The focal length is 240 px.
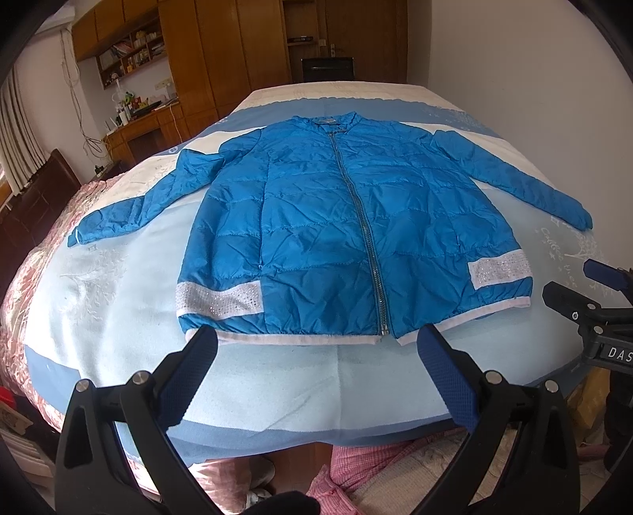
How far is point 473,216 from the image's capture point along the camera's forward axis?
28.4cm

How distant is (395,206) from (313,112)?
1.701ft

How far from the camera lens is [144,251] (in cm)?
34.2

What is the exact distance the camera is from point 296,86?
1.012 m

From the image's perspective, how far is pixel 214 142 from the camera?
1.803ft

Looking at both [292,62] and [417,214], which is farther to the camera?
[292,62]

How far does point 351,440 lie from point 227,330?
0.550ft

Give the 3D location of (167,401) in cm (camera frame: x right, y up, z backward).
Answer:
(-4.9, -4.7, -5.9)

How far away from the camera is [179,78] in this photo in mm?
1483

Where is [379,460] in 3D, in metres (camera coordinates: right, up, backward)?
(0.094, -0.295, -0.257)

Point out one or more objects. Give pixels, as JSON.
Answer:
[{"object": "bed", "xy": [99, 285]}]

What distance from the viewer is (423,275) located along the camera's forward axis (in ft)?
0.785

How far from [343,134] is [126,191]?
1.904ft

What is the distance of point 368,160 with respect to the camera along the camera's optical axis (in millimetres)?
395

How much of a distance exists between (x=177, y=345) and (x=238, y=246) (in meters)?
0.141

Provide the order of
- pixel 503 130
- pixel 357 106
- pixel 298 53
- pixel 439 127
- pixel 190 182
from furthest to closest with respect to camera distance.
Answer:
pixel 298 53, pixel 503 130, pixel 357 106, pixel 439 127, pixel 190 182

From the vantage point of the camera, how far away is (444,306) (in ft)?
0.705

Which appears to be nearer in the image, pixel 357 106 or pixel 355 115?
pixel 355 115
